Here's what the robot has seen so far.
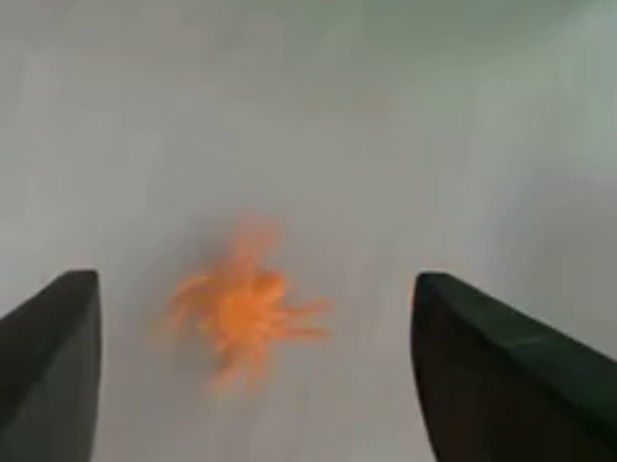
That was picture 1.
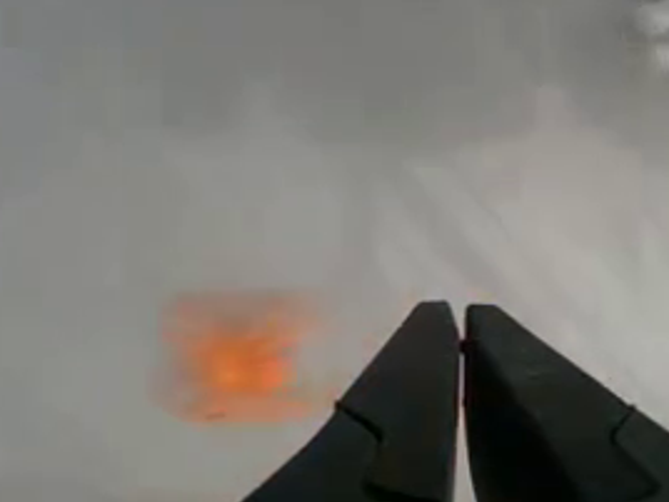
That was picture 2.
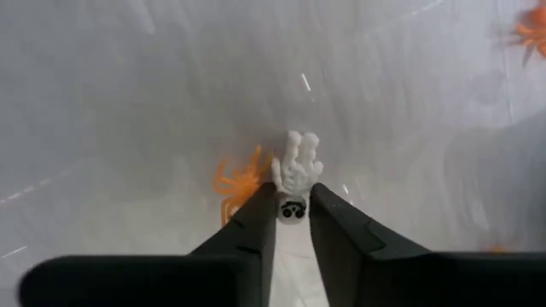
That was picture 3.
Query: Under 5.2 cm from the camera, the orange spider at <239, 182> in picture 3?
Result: no
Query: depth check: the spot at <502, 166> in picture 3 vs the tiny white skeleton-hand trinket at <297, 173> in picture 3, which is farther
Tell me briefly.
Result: Looks like the spot at <502, 166> in picture 3.
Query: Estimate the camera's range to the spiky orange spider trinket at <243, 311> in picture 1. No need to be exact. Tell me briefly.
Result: 16 cm or so.
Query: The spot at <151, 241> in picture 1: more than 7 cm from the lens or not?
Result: yes
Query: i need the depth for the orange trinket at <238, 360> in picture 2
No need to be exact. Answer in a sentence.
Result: The depth is 16 cm.
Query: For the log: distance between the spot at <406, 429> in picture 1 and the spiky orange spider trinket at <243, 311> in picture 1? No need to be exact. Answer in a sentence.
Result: I'd say 4 cm.
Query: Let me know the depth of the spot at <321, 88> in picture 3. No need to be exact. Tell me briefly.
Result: Roughly 10 cm.
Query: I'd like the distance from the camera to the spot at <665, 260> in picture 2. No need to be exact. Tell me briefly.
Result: Somewhere near 15 cm.
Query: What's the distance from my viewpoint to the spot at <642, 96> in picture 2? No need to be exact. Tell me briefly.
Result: About 13 cm from the camera.
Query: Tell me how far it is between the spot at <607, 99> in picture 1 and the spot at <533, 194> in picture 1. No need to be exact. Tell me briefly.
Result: Estimated: 3 cm.
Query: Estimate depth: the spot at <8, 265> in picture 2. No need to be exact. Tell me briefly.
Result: Around 15 cm.
